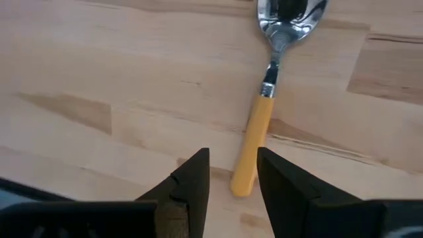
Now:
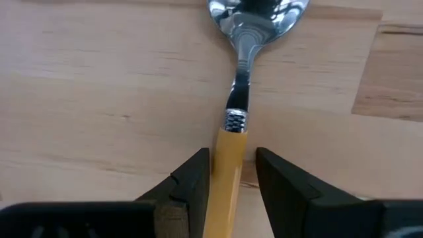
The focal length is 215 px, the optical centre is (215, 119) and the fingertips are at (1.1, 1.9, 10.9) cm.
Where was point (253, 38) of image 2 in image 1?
[284, 39]
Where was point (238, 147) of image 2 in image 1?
[267, 107]
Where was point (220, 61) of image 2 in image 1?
[261, 52]
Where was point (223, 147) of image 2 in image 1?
[257, 106]
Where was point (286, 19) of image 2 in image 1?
[305, 28]
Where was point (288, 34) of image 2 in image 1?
[306, 37]
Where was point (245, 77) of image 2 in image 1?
[275, 63]
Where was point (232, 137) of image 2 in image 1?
[264, 100]
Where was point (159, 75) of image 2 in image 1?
[220, 58]
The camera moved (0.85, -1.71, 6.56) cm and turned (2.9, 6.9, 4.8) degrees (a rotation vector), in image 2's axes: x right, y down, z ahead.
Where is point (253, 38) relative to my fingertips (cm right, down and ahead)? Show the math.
In image 1: (284, 39)
Lens distortion: small, but the point shifts too little to triangulate reliably
Estimated depth ≈ 9.3 cm
Right of the camera = (x - centre x) * depth / focal length = (253 - 215) * 9.3 / 215 = 1.6 cm
Down from the camera = (y - centre y) * depth / focal length = (38 - 119) * 9.3 / 215 = -3.5 cm
Offset = (right, down, depth) - fingertips = (1.6, -3.5, 9.3) - (1.1, 1.9, 10.9) = (0.5, -5.4, -1.6) cm
Between the fingers? no
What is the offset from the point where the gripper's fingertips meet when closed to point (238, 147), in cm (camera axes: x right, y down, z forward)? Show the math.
In image 1: (267, 107)
Lens distortion: small
Corrected for the turn = (267, 107) rotated by (-2.9, -6.9, -4.8) degrees = (239, 115)
Parallax in y = 115 - 147 = -32 px
Pixels from centre = 115 - 119 = -4 px
Depth = (focal length * move down - pixels from centre * move ahead) / parallax = (215 * (-1.71) - (-4) * 6.56) / (-32) = (-367.65 - (-26.24)) / (-32) = -341.41 / (-32) = 10.7 cm
Right of the camera = (x - centre x) * depth / focal length = (238 - 215) * 10.7 / 215 = 1.1 cm
Down from the camera = (y - centre y) * depth / focal length = (147 - 119) * 10.7 / 215 = 1.4 cm
Offset = (right, down, depth) - fingertips = (1.1, 1.4, 10.7) - (1.1, 1.9, 10.9) = (0.0, -0.5, -0.2) cm
Between the fingers? yes
